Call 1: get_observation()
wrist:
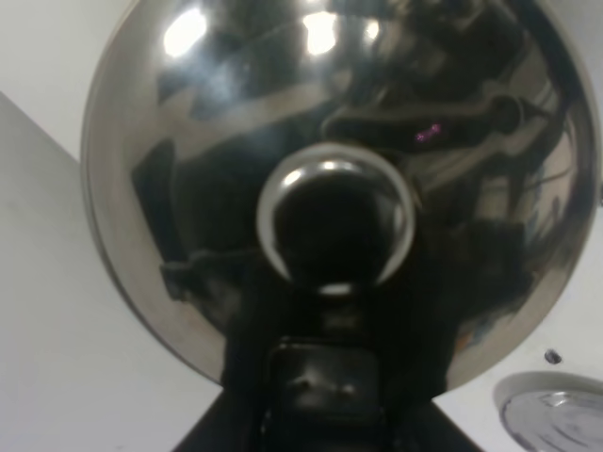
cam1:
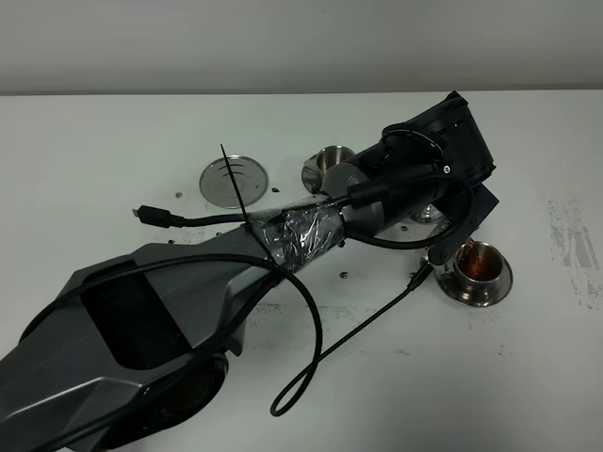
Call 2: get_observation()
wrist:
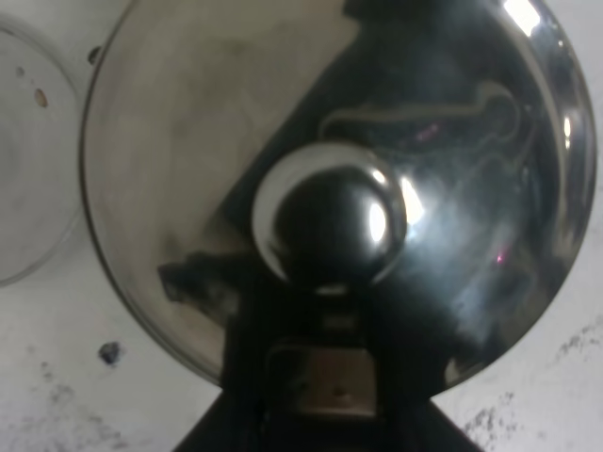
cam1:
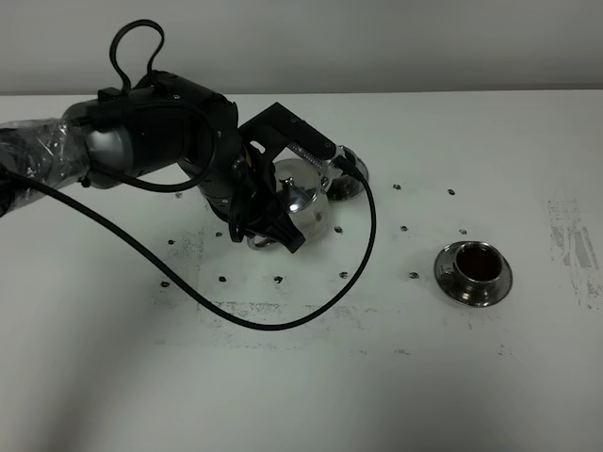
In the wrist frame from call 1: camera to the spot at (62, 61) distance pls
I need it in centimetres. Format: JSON {"value_cm": 29.4}
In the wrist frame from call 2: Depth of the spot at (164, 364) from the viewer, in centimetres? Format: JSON {"value_cm": 20.7}
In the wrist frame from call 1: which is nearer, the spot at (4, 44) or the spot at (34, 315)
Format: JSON {"value": "spot at (4, 44)"}
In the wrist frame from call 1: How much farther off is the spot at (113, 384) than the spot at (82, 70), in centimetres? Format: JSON {"value_cm": 17.1}
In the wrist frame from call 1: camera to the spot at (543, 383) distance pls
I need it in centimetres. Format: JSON {"value_cm": 29.8}
